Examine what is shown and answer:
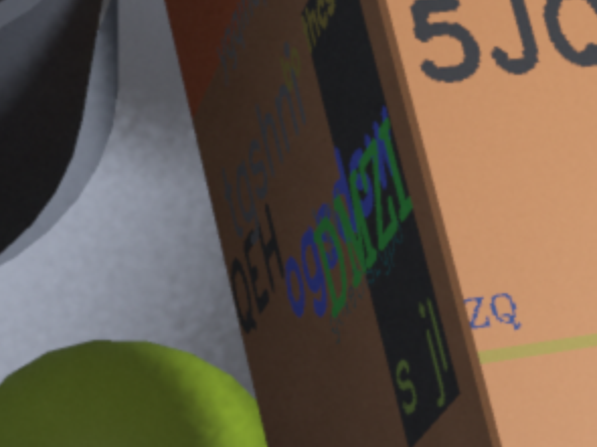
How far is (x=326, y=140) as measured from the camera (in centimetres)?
35.6

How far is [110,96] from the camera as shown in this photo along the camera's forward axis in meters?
0.556

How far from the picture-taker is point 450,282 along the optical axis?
317 millimetres

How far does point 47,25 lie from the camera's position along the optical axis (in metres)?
0.359

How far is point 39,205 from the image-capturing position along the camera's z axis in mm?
419

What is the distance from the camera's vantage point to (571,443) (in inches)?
12.28

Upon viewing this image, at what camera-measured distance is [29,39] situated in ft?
1.171
